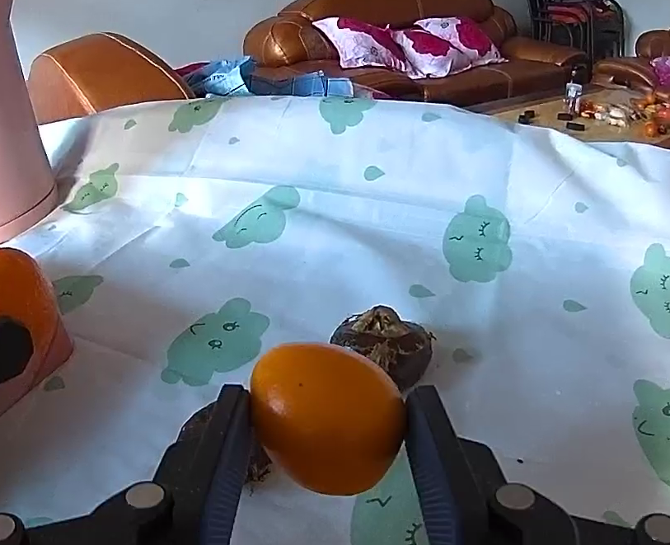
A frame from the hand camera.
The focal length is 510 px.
Input: How far away from the viewer does the spot at pixel x=555, y=528 sit? A rough figure will do.
Output: About 67 millimeters.
Input: Is the camera closer to the spot at pixel x=201, y=177 than to the spot at pixel x=501, y=487? (Y/N)
Output: N.
Input: For this image, determine the depth of the spot at pixel x=535, y=304. A rough figure will do.
Output: Maybe 257 millimeters.
Input: Does the spot at pixel x=269, y=430 fall at a range of less than 88 millimeters from the camera? (Y/N)
Output: N.
Input: Farther one, the spot at pixel x=72, y=458 or the spot at pixel x=4, y=170?
Output: The spot at pixel x=4, y=170 is the more distant one.
Input: So how far is the spot at pixel x=555, y=528 from the spot at pixel x=269, y=430? A rough figure will do.
Output: I get 66 millimeters.
